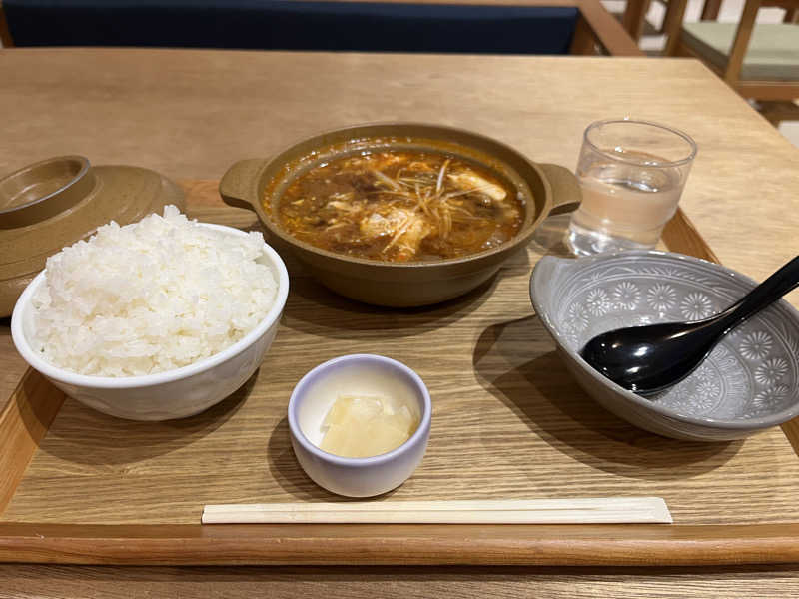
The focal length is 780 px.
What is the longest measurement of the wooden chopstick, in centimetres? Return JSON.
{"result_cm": 21.4}
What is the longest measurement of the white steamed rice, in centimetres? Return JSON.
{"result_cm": 11.7}
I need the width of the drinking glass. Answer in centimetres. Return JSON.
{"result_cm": 7.1}
